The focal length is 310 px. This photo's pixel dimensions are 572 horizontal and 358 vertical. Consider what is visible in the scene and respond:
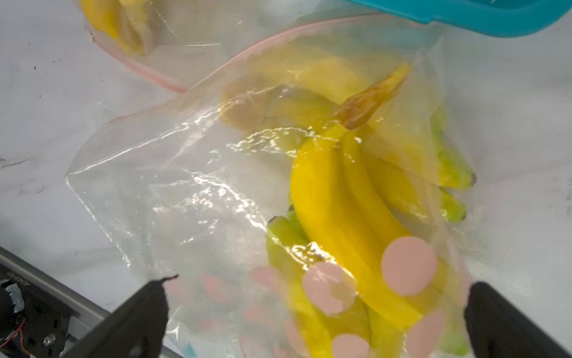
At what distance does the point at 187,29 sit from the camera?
1.118ft

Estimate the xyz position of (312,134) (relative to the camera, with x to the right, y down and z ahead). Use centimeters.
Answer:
(1.5, -2.3, 16.5)

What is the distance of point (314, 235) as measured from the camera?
0.160 m

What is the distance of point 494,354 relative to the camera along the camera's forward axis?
0.283 feet

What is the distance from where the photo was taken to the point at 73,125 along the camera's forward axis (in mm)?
423

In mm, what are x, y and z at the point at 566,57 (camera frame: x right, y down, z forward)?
(218, -86, 207)

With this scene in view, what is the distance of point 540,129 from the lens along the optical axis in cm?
22.0

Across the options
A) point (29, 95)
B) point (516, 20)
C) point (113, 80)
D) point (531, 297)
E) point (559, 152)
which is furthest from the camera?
point (29, 95)

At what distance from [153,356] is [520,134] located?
270 millimetres

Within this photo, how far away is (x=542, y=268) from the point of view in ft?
0.761

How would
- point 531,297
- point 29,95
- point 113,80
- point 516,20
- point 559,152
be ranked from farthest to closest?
point 29,95 → point 113,80 → point 531,297 → point 559,152 → point 516,20

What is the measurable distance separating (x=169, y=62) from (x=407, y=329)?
0.337 metres

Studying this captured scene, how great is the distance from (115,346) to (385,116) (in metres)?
0.138

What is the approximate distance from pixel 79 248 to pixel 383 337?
408 millimetres

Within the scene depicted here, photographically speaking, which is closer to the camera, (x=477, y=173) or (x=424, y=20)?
(x=424, y=20)

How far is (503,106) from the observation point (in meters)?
0.229

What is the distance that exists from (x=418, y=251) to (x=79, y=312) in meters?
0.451

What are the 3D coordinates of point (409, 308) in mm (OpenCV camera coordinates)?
(62, 58, 156)

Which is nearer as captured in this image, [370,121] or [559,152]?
[370,121]

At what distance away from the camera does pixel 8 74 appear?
471 mm

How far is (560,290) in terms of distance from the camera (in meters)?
0.229
